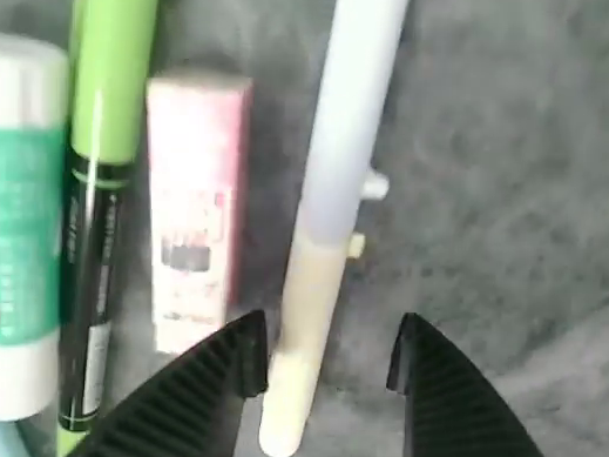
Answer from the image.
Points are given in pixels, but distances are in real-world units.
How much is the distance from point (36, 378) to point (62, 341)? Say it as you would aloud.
One centimetre.

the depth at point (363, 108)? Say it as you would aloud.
Ten centimetres.

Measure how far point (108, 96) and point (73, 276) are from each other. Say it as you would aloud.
Four centimetres.

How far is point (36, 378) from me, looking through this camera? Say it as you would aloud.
Twelve centimetres.

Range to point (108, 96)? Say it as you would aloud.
Ten centimetres.

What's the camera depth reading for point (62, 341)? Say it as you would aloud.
Twelve centimetres.

